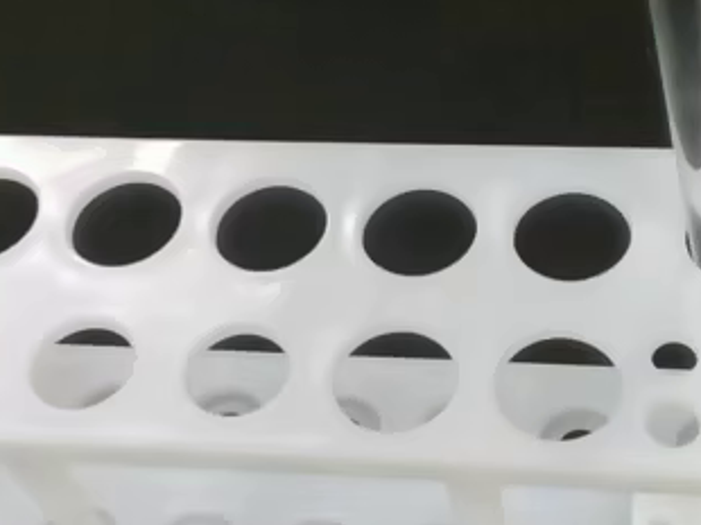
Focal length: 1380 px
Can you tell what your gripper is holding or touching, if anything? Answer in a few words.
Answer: Not clear from this view
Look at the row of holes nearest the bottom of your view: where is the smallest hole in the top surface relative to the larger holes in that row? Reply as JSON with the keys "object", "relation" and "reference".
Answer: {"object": "smallest hole", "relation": "next to, on the right", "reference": "larger holes"}
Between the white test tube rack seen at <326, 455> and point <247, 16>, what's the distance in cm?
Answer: 22.1 cm
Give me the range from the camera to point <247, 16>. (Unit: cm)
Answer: 42.3 cm
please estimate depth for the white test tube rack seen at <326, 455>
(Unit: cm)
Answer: 23.0 cm
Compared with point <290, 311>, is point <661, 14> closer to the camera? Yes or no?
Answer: Yes
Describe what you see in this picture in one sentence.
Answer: A close-up of a white test tube rack with rows of round holes, against a dark background, with part of a shiny grey object at the upper right edge.
